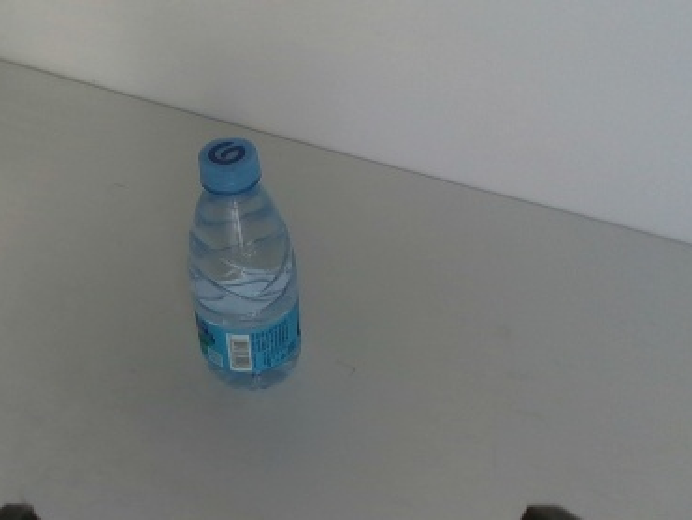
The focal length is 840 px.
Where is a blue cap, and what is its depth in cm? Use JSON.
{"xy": [230, 174], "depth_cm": 42.8}
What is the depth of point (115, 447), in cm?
52.6
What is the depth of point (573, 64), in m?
0.566
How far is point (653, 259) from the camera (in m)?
0.604
